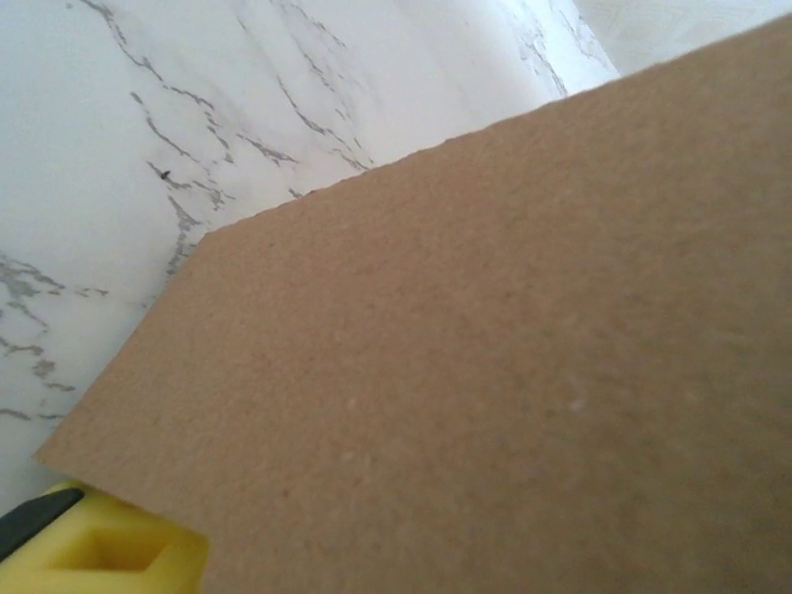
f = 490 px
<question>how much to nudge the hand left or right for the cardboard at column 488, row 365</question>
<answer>right 0.8 centimetres</answer>
